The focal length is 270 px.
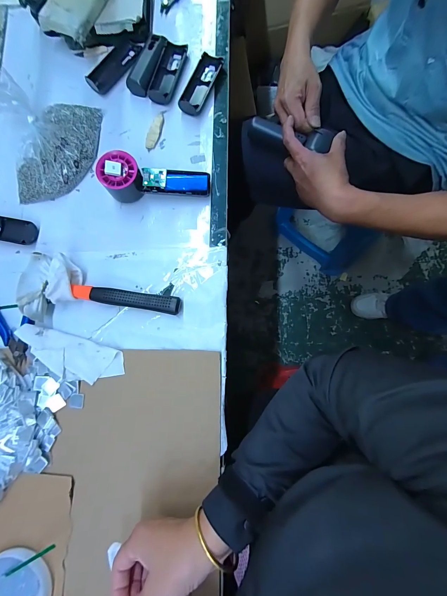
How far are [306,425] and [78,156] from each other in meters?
0.50

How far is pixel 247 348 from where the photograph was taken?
3.648 ft

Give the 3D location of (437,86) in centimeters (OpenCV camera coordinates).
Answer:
(30.8, -30.4, 39.4)

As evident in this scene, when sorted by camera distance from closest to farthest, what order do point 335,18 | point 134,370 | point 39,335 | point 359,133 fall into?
point 39,335 → point 134,370 → point 359,133 → point 335,18

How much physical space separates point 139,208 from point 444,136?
1.733 feet

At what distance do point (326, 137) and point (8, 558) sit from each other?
80.4 centimetres

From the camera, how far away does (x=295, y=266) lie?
112.8 centimetres

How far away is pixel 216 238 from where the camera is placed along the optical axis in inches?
16.41

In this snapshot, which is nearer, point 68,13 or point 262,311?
point 68,13

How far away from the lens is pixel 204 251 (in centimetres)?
41.5

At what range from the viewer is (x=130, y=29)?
0.44 meters

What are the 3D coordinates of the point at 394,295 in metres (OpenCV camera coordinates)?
(0.635, -0.008, 1.015)

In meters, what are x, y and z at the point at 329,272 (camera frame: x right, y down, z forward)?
(0.429, -0.102, 1.110)

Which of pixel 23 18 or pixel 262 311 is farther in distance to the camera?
pixel 262 311

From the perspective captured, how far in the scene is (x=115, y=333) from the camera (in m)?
0.41

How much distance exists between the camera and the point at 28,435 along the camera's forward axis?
0.38 metres

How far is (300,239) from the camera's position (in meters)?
1.02

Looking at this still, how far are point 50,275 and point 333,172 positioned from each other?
45.2cm

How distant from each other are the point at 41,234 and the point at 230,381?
2.837 ft

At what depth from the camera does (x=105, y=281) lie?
1.360 feet

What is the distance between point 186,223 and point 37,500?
1.661 ft

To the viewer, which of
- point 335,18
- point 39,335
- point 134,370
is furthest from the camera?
point 335,18
